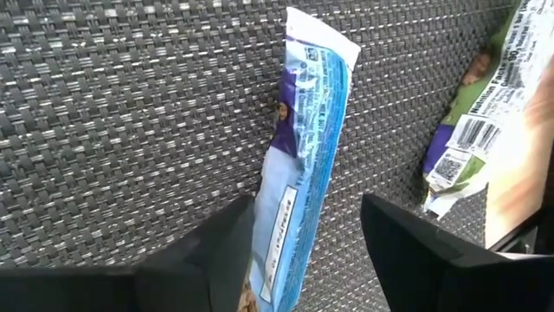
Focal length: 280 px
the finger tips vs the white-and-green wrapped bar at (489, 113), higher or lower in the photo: Lower.
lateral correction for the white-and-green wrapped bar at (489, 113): Right: 10 cm.
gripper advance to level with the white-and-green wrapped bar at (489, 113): 5 cm.
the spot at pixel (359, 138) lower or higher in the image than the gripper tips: Higher.
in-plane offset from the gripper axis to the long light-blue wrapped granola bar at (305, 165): Left: 0 cm; up: 2 cm.
